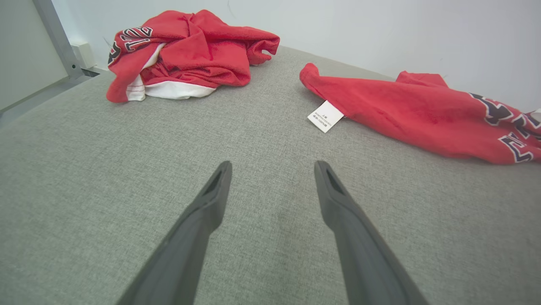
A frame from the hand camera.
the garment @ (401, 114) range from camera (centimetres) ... 21.7
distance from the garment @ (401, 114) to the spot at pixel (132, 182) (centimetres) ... 26.6
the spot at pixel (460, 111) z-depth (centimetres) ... 21.8
